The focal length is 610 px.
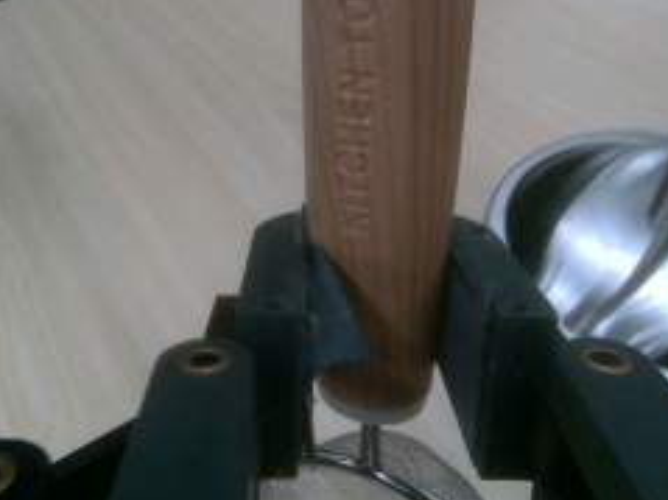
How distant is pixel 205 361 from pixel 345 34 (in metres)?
0.04

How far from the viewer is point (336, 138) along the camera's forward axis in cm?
8.1

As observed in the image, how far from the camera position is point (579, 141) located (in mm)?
314

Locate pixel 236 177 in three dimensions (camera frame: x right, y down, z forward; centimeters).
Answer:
(-5.3, -4.0, 32.8)

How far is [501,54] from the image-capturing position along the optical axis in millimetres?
371

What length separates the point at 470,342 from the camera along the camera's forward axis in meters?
0.08

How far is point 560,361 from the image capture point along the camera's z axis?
0.07 m

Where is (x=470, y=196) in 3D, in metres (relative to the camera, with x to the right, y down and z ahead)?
(0.068, -0.027, 0.304)

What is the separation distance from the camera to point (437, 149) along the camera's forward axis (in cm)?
8.1

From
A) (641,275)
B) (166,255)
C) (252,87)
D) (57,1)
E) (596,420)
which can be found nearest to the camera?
(596,420)

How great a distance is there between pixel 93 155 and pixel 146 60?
0.304 feet

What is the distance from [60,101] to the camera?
0.39 metres

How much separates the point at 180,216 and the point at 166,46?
16.2 cm

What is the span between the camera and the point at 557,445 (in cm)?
7.1

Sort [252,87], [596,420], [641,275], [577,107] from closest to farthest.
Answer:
[596,420] < [641,275] < [577,107] < [252,87]

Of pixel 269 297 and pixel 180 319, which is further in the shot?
pixel 180 319

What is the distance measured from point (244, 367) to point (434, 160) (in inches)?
1.45

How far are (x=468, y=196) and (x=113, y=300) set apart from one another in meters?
0.18

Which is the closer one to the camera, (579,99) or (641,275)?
(641,275)

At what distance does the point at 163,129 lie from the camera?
358mm

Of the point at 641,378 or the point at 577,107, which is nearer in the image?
the point at 641,378

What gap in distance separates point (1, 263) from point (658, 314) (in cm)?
30.9

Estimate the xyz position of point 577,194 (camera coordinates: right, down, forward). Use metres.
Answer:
(0.116, -0.027, 0.294)
